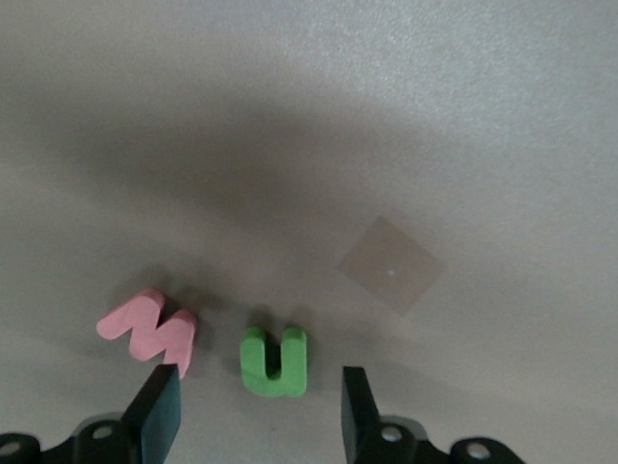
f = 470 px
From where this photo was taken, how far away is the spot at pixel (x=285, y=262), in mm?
165mm
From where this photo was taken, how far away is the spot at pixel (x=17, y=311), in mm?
175mm
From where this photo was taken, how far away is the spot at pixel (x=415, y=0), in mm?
141mm
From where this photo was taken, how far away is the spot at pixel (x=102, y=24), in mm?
146mm
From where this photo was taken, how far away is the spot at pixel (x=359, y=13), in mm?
143mm
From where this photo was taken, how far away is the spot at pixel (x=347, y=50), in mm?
146mm
